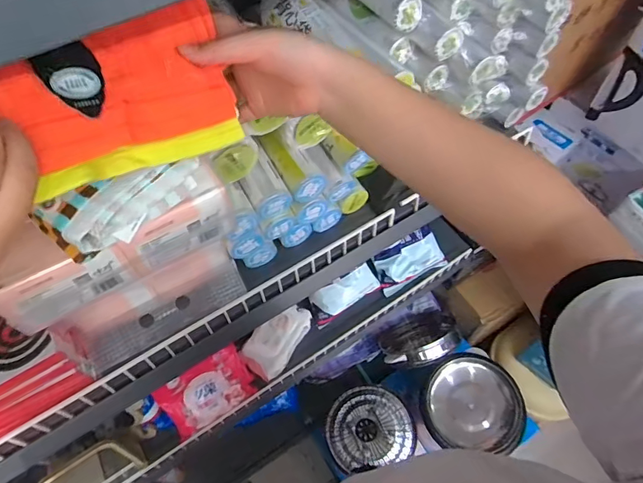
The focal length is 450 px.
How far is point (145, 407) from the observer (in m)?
0.81

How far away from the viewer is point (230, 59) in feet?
1.14

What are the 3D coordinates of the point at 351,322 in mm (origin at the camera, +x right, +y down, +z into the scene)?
(76, 207, 1149)

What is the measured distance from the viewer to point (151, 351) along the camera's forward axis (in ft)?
1.88

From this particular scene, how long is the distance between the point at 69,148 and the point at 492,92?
66.3 cm

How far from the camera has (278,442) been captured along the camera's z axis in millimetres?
1281

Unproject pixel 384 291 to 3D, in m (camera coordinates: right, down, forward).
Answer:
(0.144, 0.114, 1.018)

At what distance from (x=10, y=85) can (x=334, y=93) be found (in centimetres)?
22.0

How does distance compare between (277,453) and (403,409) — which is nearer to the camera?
(403,409)

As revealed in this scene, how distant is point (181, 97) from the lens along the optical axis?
0.34 meters

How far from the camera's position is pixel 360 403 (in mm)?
1087

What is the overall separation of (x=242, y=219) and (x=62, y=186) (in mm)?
271

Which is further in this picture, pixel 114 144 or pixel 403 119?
pixel 403 119

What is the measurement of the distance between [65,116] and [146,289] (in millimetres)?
337

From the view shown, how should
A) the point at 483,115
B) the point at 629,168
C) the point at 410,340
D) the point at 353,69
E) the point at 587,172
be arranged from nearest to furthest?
1. the point at 353,69
2. the point at 483,115
3. the point at 629,168
4. the point at 587,172
5. the point at 410,340

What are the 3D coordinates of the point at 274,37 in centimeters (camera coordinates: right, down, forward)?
(-3.6, -15.6, 34.3)

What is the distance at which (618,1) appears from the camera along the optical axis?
742 millimetres

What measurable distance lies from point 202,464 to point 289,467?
257 mm

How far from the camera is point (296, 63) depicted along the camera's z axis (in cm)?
35.4

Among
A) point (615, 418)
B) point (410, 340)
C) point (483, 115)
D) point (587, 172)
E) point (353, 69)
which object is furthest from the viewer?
point (410, 340)

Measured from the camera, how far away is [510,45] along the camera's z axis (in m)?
0.68

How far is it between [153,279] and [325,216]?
25.1 centimetres

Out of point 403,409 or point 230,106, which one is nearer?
point 230,106
